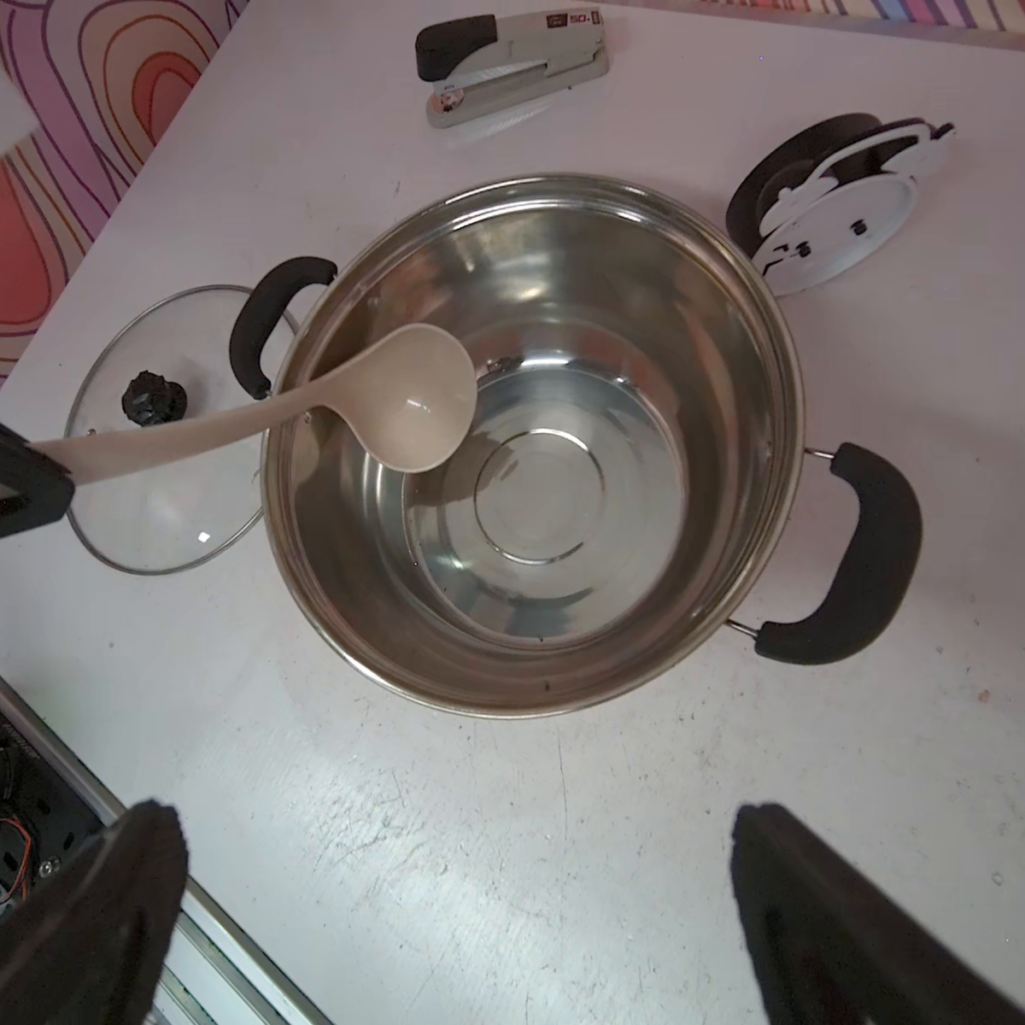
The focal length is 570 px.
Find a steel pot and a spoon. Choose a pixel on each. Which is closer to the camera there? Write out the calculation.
Steel pot: pixel (698, 309), depth ≈ 29.8 cm
Spoon: pixel (416, 407), depth ≈ 35.7 cm
Compare the depths: 29.8 < 35.7
Answer: steel pot
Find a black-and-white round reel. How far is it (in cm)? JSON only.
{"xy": [839, 202], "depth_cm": 30.7}
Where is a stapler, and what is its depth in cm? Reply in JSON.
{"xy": [514, 61], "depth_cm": 45.7}
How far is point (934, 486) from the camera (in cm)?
32.3
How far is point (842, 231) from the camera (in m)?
0.33
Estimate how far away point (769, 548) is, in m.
0.23
